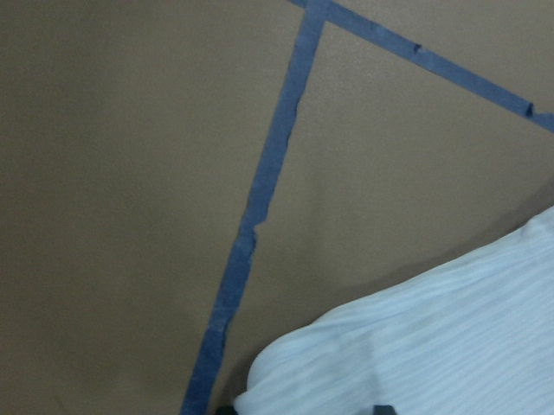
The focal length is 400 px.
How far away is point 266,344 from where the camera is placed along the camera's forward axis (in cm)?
15.6

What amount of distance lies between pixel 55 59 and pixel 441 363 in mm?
195

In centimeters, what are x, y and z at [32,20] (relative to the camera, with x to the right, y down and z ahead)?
(-8.6, -6.7, 14.1)

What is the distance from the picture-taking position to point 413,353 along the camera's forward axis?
16.9 cm

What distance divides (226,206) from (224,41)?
6.7cm

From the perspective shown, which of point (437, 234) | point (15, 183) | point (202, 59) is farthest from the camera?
point (437, 234)

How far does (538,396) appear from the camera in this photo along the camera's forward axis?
19.0 cm

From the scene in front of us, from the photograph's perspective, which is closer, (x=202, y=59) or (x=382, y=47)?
(x=202, y=59)

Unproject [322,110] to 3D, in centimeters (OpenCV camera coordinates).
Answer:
(1.9, -4.3, 17.2)

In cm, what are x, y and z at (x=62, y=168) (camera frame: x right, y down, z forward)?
(-7.5, -1.5, 14.0)

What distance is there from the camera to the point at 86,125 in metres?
0.144

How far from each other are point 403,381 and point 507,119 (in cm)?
13.8

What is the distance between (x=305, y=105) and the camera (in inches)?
6.65

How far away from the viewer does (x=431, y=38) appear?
192 millimetres

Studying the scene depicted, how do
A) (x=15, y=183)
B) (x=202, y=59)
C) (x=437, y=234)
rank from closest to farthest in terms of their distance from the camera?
(x=15, y=183), (x=202, y=59), (x=437, y=234)

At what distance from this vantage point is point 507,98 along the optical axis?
0.204 meters

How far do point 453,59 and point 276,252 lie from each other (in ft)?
0.424

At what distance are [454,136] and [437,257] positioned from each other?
59 mm

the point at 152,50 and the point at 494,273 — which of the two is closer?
the point at 152,50

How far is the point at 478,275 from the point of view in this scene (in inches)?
7.27

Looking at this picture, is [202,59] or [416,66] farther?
[416,66]

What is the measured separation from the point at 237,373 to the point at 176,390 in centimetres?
2.3

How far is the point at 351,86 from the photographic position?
0.177m
